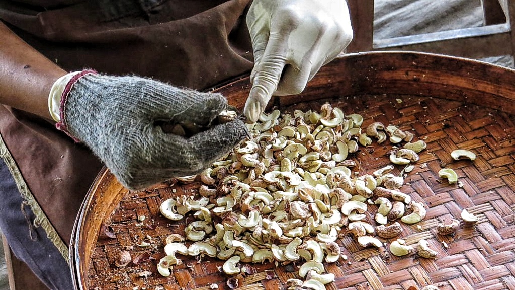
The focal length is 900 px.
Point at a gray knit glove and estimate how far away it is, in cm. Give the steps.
Pixel: (137, 128)
Edge pixels: (61, 107), (233, 146)
Size in pixels = √((233 − 61)² + (146 − 107)²) = 176 px
Actual size ≈ 16.5 cm
Distance from the camera = focal length × actual size ÷ size in pixels = 900 × 16.5 ÷ 176 = 84.4 cm
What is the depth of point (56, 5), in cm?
102.5
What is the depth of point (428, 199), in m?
0.984
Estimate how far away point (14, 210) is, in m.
1.059
